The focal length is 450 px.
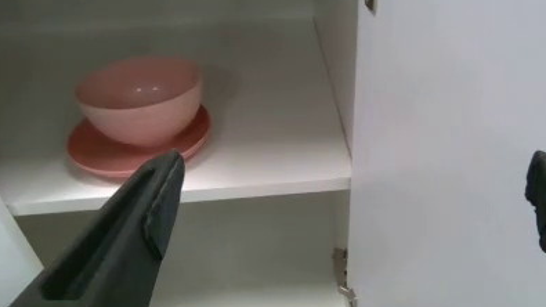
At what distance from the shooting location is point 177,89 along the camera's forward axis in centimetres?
57.2

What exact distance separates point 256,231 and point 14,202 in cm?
37.2

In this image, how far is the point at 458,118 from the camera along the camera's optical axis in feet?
0.788

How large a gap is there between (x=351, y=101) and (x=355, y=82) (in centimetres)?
6.1

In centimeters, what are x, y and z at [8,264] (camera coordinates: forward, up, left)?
(52.5, -12.3, 28.8)

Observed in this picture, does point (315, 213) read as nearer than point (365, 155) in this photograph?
No

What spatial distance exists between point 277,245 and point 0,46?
0.554 meters

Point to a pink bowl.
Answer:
(138, 98)

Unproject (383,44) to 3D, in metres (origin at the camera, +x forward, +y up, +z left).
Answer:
(0.330, 0.080, -0.082)

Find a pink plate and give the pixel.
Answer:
(136, 154)

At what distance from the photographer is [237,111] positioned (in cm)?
59.2

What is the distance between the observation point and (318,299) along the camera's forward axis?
673 mm

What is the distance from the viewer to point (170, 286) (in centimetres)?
72.0

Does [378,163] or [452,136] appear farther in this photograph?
[378,163]

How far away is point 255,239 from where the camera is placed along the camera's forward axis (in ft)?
2.510

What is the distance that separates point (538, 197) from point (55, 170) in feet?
1.737

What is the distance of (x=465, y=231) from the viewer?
0.252 m

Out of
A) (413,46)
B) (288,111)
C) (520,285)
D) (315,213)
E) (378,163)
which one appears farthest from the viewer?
(315,213)

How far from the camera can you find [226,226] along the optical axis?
794 millimetres
